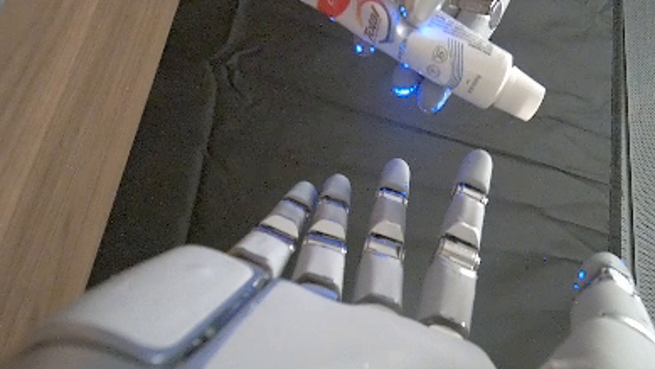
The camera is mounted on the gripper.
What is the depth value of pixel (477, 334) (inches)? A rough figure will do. 22
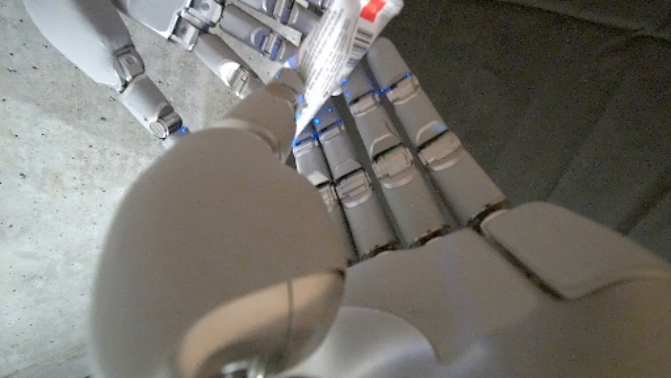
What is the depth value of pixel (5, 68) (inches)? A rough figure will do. 21
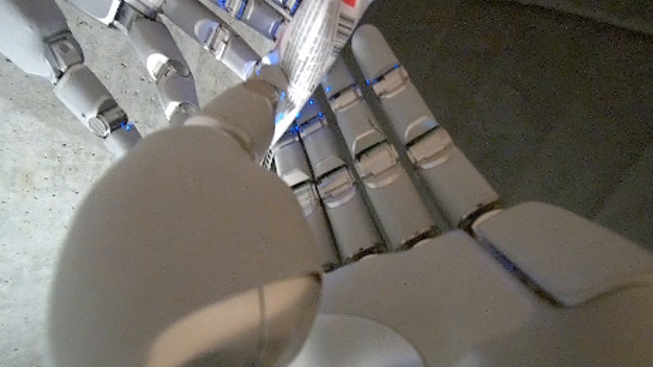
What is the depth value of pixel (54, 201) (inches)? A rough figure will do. 28
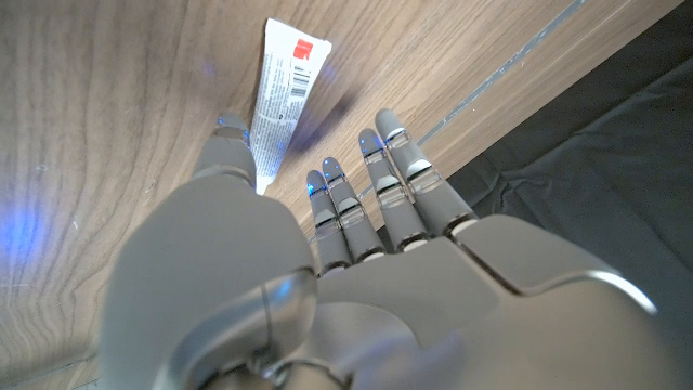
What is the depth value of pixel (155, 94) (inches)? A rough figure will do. 5
